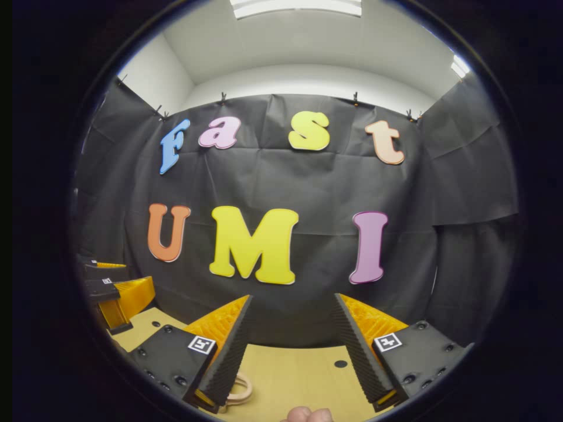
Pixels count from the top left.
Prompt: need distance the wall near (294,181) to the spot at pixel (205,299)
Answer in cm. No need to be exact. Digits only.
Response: 72

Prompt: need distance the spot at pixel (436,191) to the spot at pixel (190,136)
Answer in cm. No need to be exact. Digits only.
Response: 137

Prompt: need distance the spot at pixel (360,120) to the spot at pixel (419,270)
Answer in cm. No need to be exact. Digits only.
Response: 89

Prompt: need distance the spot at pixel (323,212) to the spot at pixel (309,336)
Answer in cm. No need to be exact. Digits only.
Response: 63

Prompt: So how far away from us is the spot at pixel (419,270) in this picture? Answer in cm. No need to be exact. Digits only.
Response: 68

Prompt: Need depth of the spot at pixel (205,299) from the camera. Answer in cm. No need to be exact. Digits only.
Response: 76

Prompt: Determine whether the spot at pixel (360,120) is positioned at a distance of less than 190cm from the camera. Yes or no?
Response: Yes.

